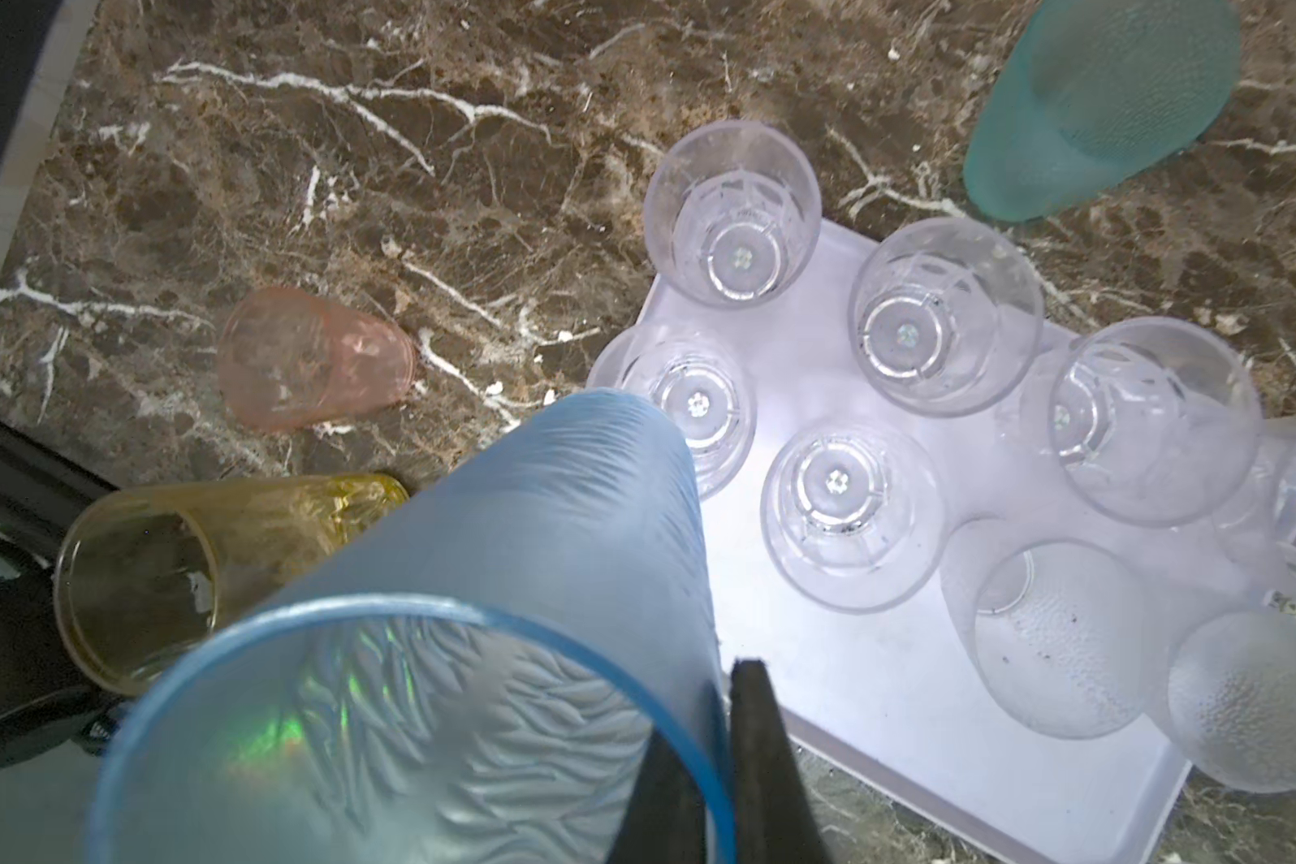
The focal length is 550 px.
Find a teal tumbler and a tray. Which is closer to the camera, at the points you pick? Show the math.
Teal tumbler: pixel (1118, 79), depth: about 21.8 cm
Tray: pixel (885, 702), depth: about 32.8 cm
Depths: 21.8 < 32.8
Closer to the camera: teal tumbler
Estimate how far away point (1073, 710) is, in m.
0.227
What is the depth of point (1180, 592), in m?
0.310
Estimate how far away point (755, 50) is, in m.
0.350
